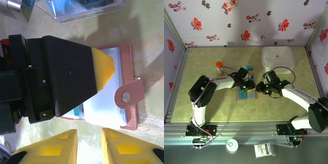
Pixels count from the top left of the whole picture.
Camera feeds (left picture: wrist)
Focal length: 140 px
In 3D, how far are the fingertips from the holder at (109, 102) in m? Return JSON.
=> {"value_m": 0.085}
